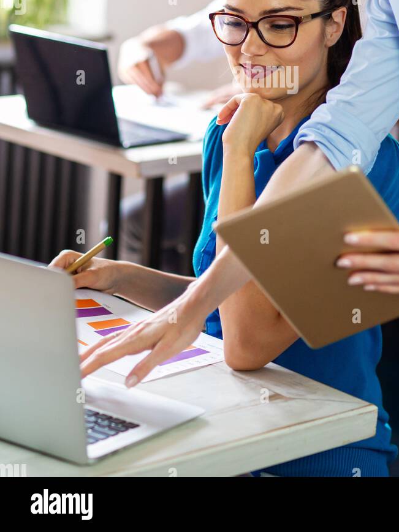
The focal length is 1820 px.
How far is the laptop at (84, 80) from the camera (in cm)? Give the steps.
Opposite edges: (22, 93), (187, 138)
True size ≈ 32.6 cm
Size in pixels = √((187 − 22)² + (138 − 93)²) = 171 px
Distance = focal length × true size ÷ size in pixels = 1820 × 32.6 ÷ 171 = 347.0 cm
